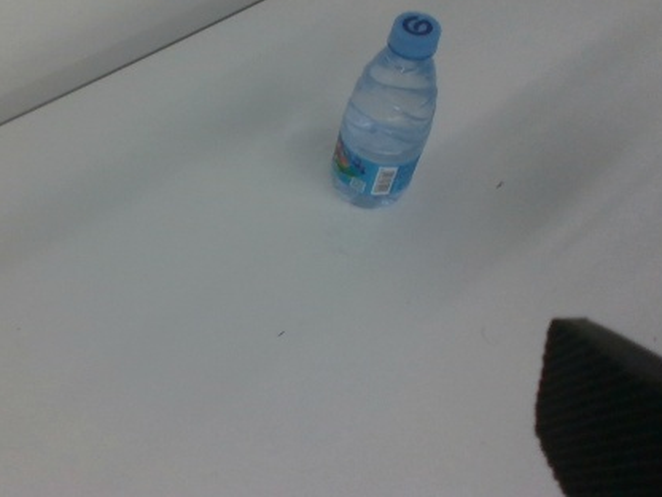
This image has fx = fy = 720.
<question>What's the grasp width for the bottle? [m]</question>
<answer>0.058 meters</answer>
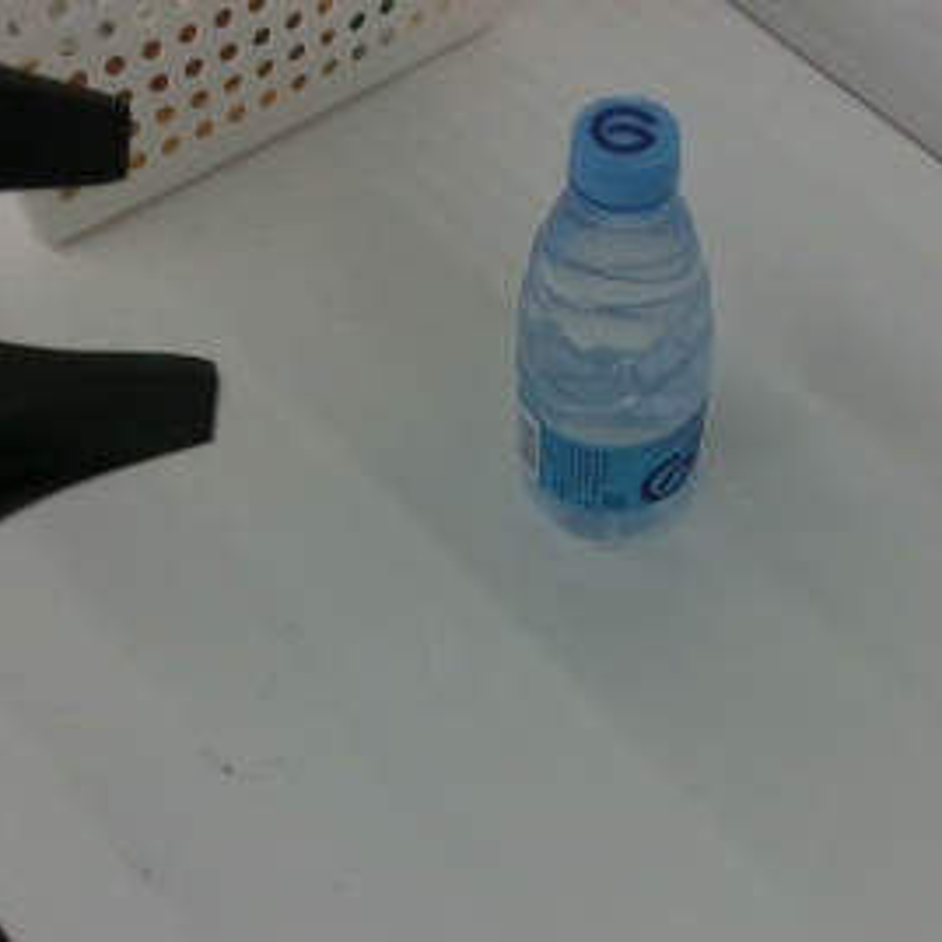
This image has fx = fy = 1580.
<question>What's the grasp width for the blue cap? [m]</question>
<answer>0.031 meters</answer>
